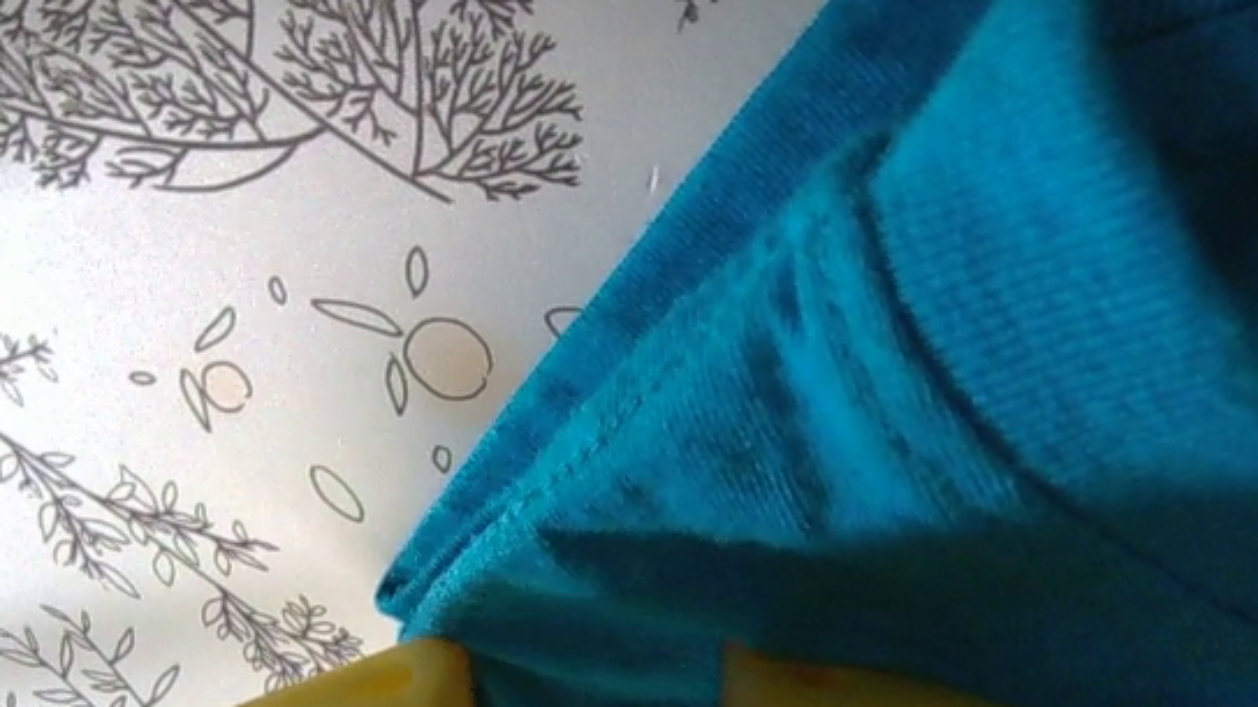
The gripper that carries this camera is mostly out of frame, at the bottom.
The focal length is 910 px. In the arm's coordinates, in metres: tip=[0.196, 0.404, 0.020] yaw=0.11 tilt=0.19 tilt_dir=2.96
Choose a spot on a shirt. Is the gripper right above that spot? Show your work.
Shirt: at (997, 311)
Going straight down, the gripper lands at: (597, 677)
Error right in the image ≈ 0.029 m
Error up in the image ≈ 0.046 m
Image right, in the arm's axes = (cos(yaw), sin(yaw)) = (cos(0.11), sin(0.11)) = (0.994, 0.110)
Image up, in the arm's axes = (-sin(yaw), cos(yaw)) = (-0.110, 0.994)
Move = error right × image right + error up × image up = 0.029 × (0.994, 0.110) + 0.046 × (-0.110, 0.994) = (0.024, 0.049) m
Goal = tip + move = (0.196, 0.404) + (0.024, 0.049) = (0.220, 0.453) m
Distance to move = √(0.024² + 0.049²) = 0.055 m
Lined up (within 0.02 m)? 0.055 ≥ 0.02, so no
